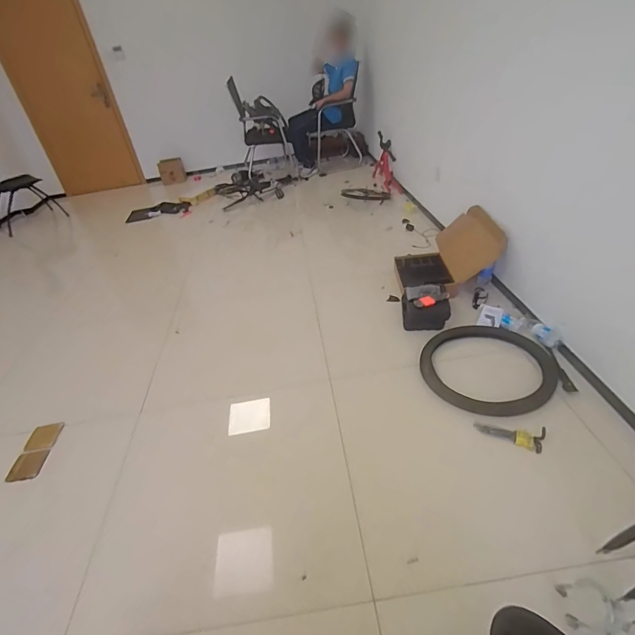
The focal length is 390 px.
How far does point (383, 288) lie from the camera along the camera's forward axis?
208.9 cm

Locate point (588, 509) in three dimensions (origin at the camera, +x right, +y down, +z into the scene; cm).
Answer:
(72.1, 51.0, 104.9)

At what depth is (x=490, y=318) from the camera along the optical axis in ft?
5.63

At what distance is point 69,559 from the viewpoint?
1.22 m

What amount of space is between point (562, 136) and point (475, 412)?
121.4cm

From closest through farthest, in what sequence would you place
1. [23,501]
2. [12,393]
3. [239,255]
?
[23,501] < [12,393] < [239,255]

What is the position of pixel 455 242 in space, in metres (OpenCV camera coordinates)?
(0.713, -0.391, 2.050)

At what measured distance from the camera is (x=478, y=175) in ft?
7.09

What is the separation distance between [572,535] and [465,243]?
52.77 inches

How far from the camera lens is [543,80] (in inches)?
66.93

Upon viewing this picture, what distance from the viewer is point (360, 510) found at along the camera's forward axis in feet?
3.82

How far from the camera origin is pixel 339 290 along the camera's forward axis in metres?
2.17

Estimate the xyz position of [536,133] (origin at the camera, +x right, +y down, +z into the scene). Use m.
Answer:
(0.970, -0.818, 1.765)

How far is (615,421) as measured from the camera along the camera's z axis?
1.26 metres

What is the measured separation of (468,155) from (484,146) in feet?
0.41

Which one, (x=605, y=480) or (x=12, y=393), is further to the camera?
(x=12, y=393)

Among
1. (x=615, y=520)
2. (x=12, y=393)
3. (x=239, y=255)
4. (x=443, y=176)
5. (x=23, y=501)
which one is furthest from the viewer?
(x=239, y=255)

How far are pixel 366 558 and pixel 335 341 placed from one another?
91.9 centimetres

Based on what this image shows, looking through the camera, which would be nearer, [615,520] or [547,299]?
[615,520]

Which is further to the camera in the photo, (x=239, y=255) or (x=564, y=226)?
(x=239, y=255)

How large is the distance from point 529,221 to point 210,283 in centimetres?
172.0

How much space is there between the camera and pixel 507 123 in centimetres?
192.3

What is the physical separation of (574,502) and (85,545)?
1.46m
